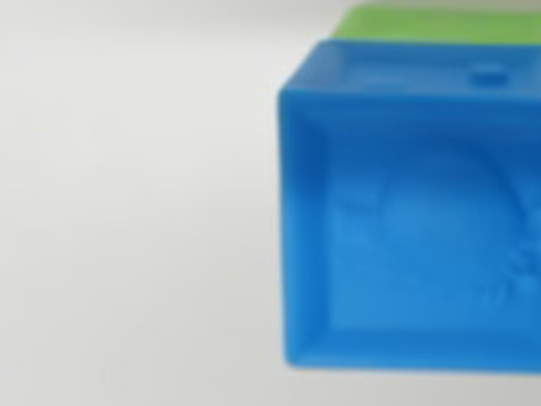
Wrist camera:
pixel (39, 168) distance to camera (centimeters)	31.3
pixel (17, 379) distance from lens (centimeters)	33.5
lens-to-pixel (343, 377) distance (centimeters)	31.7
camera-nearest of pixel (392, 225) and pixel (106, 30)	pixel (392, 225)
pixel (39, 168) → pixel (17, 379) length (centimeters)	6.6
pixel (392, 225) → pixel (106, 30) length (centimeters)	13.3
